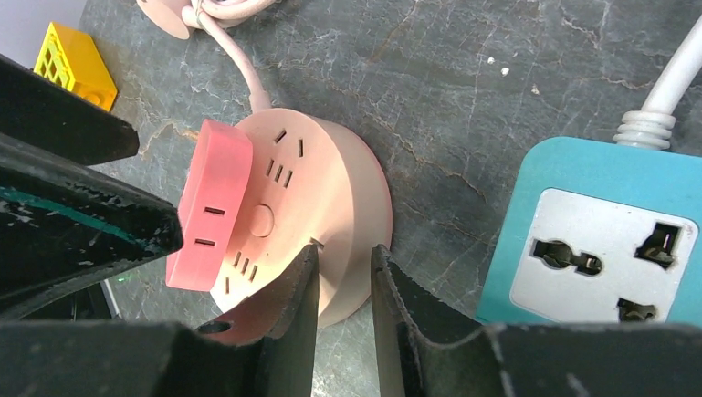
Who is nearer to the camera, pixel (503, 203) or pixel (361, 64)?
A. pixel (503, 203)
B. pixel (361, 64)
A
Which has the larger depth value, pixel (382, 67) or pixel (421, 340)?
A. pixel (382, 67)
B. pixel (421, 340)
A
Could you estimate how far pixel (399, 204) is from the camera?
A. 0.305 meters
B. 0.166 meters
B
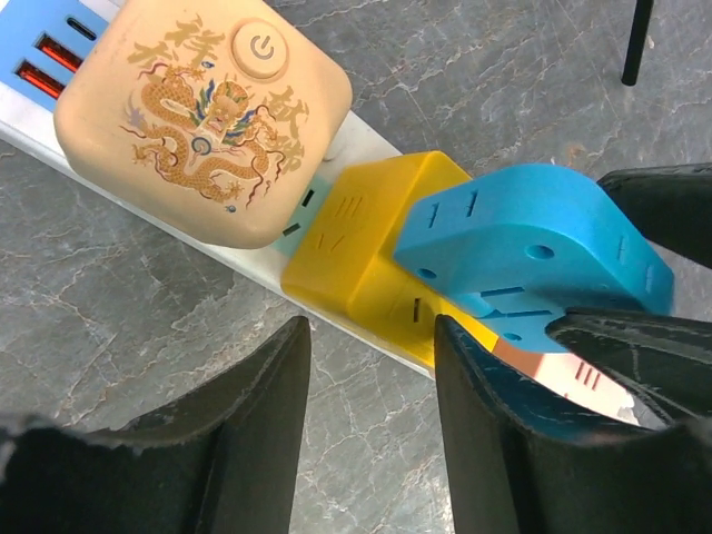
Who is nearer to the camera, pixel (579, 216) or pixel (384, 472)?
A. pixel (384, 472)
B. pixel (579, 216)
B
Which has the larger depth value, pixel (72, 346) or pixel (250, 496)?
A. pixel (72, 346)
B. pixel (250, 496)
A
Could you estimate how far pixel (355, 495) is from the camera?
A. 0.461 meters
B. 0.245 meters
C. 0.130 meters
B
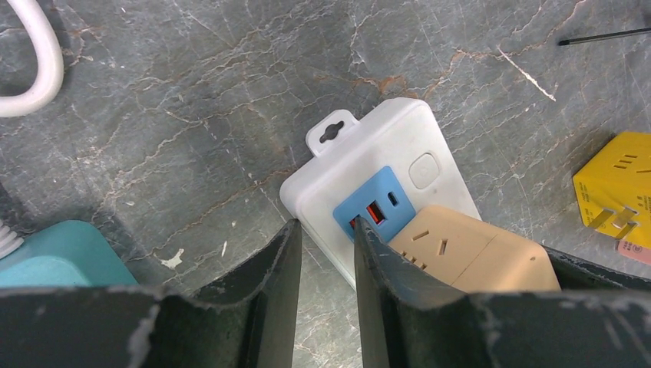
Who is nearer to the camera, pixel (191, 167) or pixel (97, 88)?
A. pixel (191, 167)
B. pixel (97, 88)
B
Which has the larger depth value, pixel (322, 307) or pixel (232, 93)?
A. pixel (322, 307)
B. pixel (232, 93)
A
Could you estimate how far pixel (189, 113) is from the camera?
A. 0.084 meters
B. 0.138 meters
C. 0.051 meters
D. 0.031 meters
B
